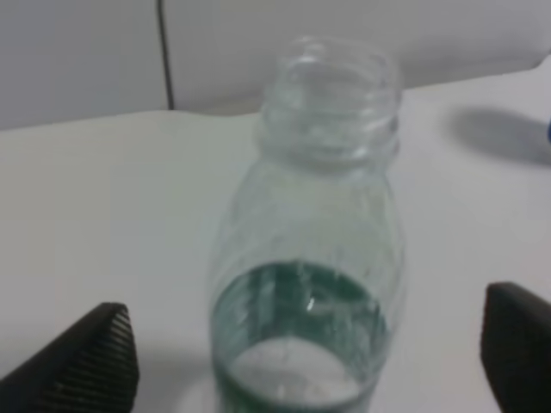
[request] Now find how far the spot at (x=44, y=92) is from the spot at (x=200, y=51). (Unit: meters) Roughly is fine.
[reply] That's roughly 0.12 meters.
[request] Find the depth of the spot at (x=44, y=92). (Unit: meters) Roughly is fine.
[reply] 0.38 meters from the camera.
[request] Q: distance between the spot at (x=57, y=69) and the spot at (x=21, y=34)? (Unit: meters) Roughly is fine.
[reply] Estimated: 0.03 meters.
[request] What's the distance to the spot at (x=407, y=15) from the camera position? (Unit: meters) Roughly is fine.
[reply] That's 0.47 meters.
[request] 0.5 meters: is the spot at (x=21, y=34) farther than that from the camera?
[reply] no
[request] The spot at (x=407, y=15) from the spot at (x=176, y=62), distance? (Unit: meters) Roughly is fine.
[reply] Looks like 0.21 meters.
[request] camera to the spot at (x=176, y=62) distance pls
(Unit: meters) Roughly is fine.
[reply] Roughly 0.41 meters from the viewpoint.
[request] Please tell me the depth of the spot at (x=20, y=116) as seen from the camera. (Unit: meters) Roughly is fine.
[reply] The camera is 0.38 meters from the spot at (x=20, y=116).
